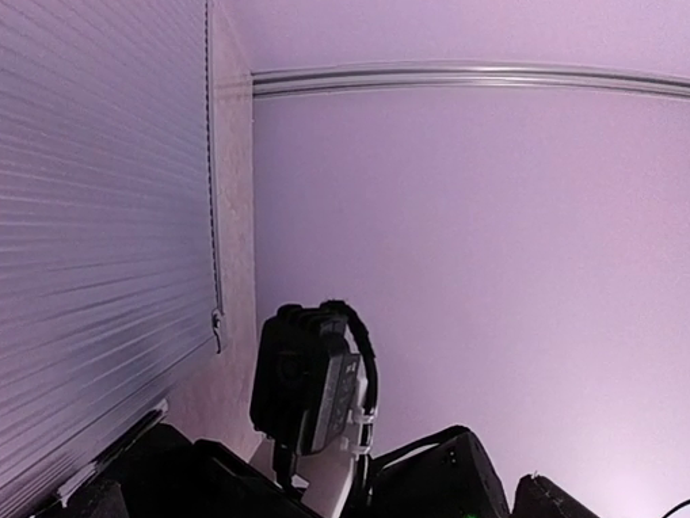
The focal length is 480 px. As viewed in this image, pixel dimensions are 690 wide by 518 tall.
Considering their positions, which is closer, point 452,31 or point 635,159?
point 452,31

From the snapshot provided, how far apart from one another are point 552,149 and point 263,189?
1.480 ft

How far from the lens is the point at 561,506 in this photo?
75 millimetres

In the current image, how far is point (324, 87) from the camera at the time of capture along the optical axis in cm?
70.1

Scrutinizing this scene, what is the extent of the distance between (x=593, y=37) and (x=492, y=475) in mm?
642

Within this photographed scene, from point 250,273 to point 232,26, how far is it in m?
0.31

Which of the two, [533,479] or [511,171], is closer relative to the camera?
[533,479]

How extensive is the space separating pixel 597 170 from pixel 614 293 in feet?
0.64

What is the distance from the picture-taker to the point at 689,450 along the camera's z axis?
0.63 metres

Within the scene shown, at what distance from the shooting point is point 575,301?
0.67m

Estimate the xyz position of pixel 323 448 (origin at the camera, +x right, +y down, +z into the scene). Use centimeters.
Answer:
(-0.8, 7.2, 17.2)

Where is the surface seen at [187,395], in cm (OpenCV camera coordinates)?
(-11.4, 9.9, 32.6)

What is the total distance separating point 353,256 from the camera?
67.6 centimetres

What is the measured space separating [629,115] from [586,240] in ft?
0.82

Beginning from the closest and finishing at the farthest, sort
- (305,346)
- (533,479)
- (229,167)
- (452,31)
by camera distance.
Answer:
(533,479) < (305,346) < (229,167) < (452,31)

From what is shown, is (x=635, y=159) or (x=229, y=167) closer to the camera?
(x=229, y=167)

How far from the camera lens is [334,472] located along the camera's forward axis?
184 millimetres

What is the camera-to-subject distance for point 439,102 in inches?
27.83

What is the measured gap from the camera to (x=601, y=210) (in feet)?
2.24

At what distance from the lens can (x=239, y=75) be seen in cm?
55.3

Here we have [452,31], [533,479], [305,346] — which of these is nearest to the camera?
[533,479]

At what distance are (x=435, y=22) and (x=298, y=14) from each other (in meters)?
0.18

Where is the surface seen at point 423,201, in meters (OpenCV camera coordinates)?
(0.114, -0.083, 0.686)
